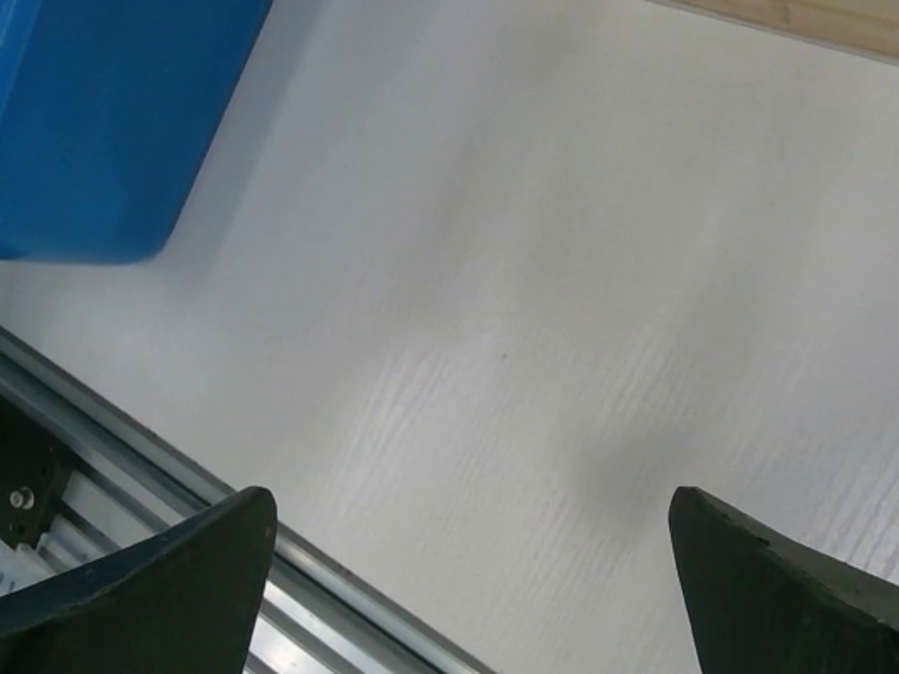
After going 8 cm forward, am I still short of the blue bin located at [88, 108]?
Yep

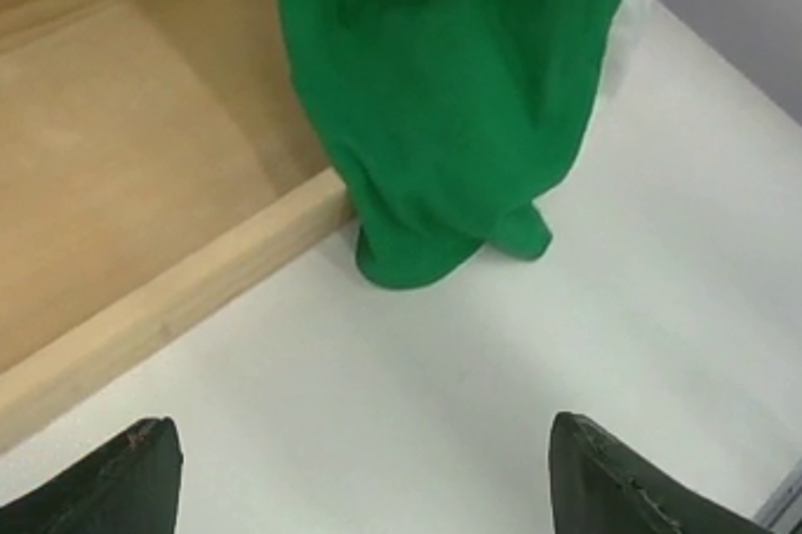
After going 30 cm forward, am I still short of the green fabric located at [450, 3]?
Yep

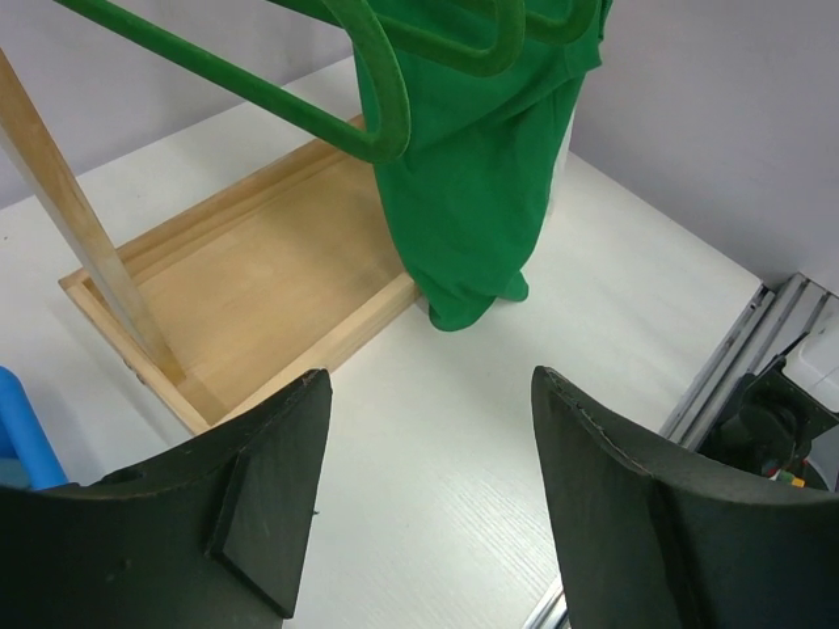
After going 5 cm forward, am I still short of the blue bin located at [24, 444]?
Yep

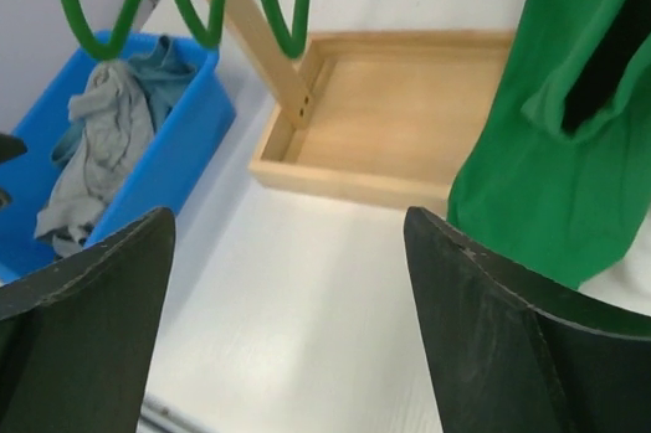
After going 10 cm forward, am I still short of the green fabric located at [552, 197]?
Yep

